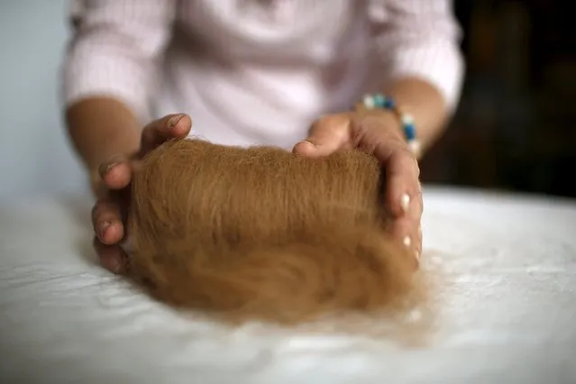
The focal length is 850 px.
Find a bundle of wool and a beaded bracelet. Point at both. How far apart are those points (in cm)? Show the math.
Bundle of wool: at (263, 233), depth ≈ 53.7 cm
Beaded bracelet: at (398, 114), depth ≈ 72.3 cm
Gap across the image ≈ 14.3 cm
Depth gap = 72.3 - 53.7 = 18.6 cm
Straight-line distance = √(gap across the image² + depth gap²) = √(14.3² + 18.6²) = 23.5 cm
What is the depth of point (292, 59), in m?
0.901
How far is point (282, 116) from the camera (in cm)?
90.7
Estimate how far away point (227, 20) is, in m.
0.847
